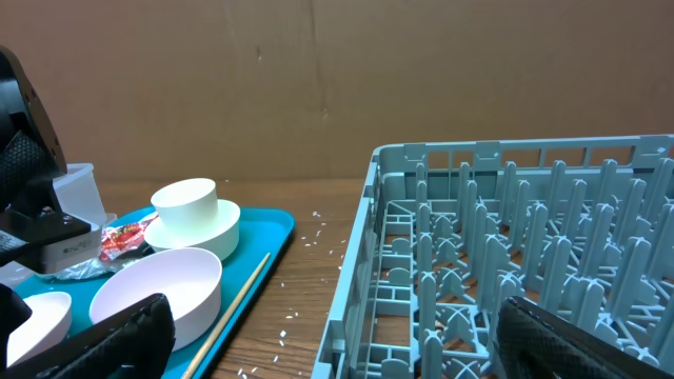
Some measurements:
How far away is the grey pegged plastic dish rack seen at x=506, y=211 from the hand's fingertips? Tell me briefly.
Roughly 410 mm.

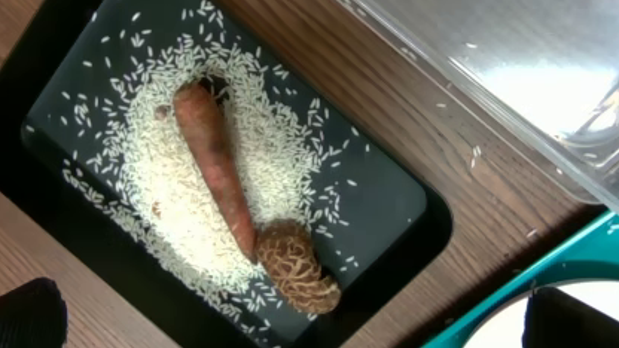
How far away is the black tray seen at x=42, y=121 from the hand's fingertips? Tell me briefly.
Roughly 306 mm.

